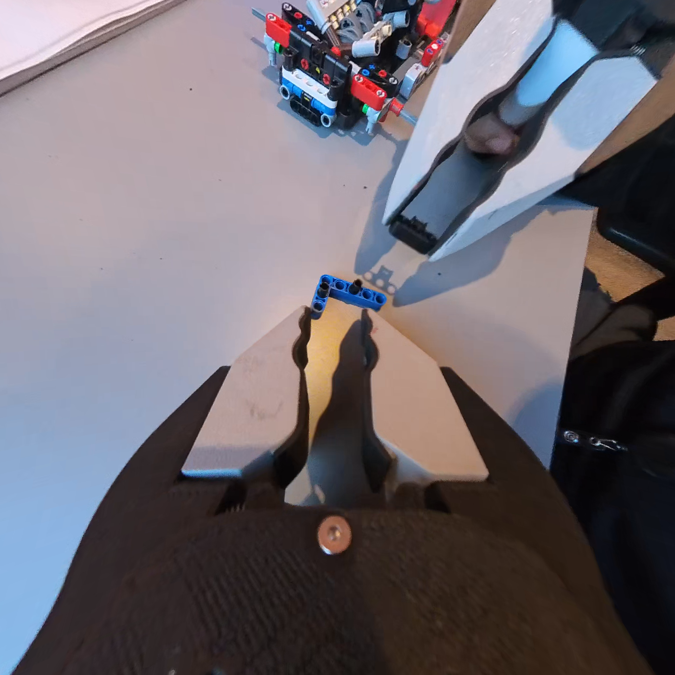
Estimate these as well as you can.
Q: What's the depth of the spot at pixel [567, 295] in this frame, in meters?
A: 0.200 m
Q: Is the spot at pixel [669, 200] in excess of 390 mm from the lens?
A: nope
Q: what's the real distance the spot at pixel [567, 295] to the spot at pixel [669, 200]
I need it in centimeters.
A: 14.1 cm
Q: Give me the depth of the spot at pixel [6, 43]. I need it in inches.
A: 6.1 in
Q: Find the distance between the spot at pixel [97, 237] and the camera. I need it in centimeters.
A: 14.3 cm
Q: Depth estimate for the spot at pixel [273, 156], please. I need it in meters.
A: 0.179 m
